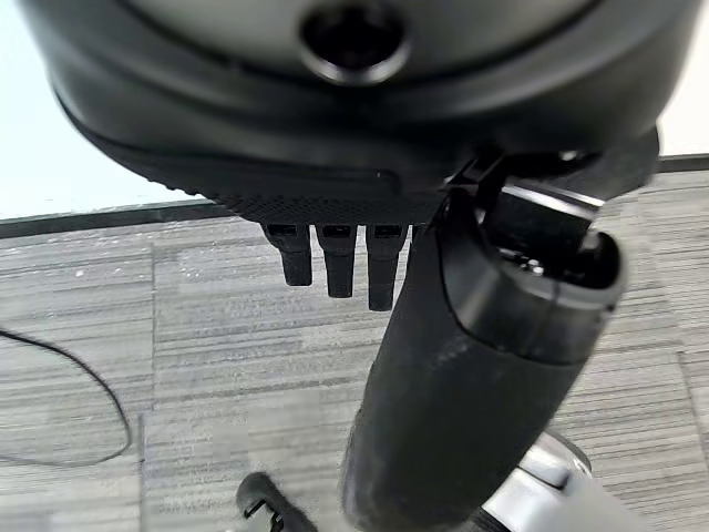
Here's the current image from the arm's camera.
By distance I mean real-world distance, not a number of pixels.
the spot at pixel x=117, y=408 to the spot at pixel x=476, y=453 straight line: 67 cm
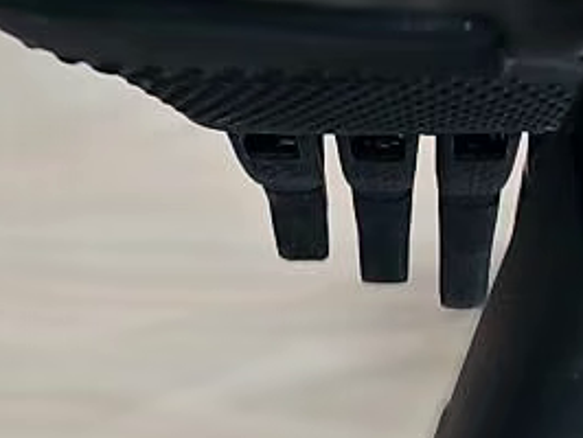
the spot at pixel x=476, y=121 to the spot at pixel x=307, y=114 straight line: 2 cm
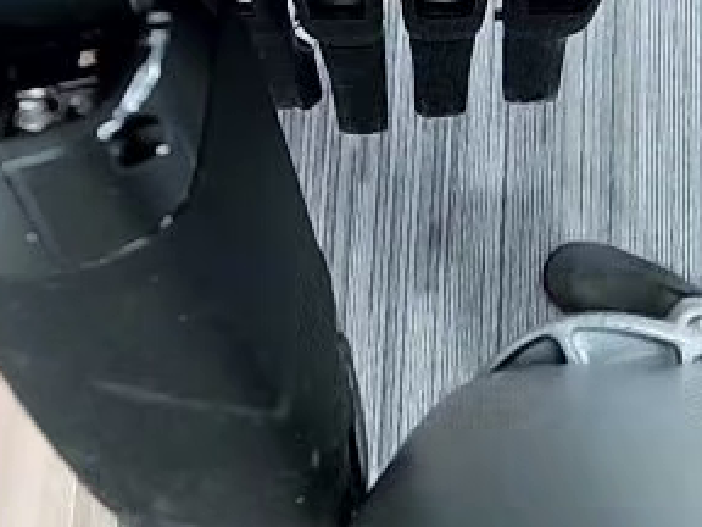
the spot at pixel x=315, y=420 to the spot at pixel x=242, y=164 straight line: 3 cm
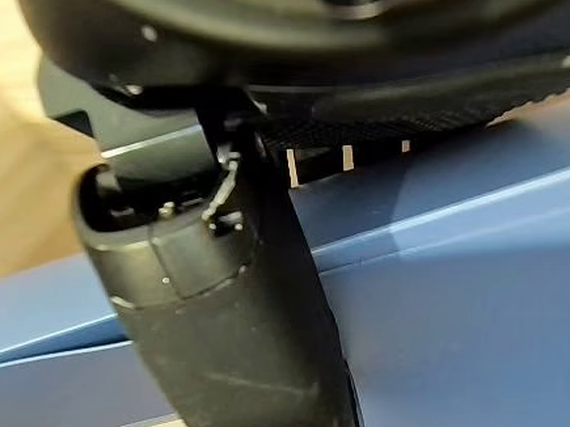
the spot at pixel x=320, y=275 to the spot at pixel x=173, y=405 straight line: 4 cm
